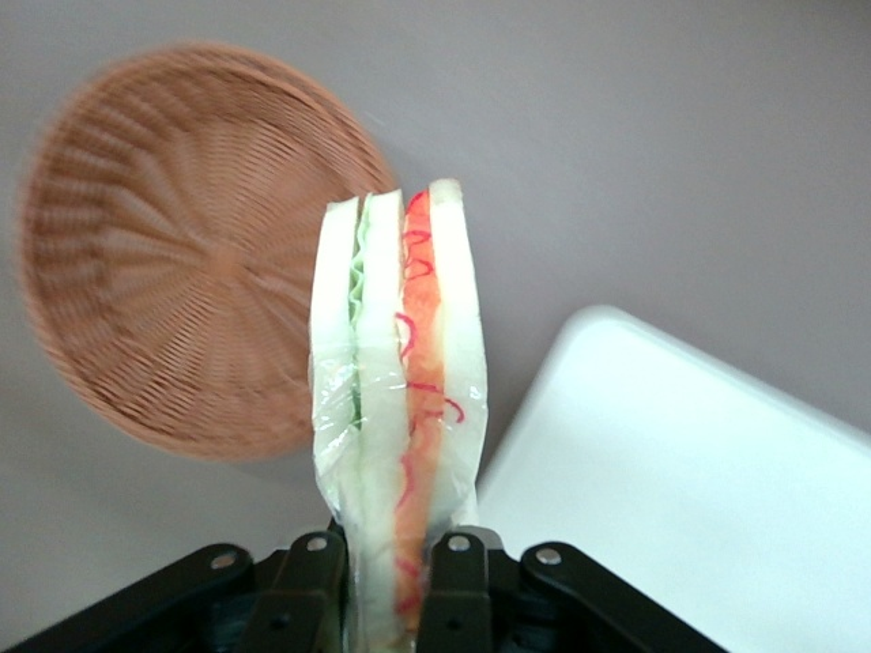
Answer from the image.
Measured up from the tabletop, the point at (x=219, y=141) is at 1.6 centimetres.
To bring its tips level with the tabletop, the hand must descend 26.6 centimetres.
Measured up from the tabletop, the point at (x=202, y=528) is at 0.0 centimetres.
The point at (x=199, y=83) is 4.1 centimetres above the tabletop.
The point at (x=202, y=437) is 4.4 centimetres above the tabletop.
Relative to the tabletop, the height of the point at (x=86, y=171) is 3.1 centimetres.
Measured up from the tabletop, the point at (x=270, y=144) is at 1.8 centimetres.
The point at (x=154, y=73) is 4.9 centimetres above the tabletop.
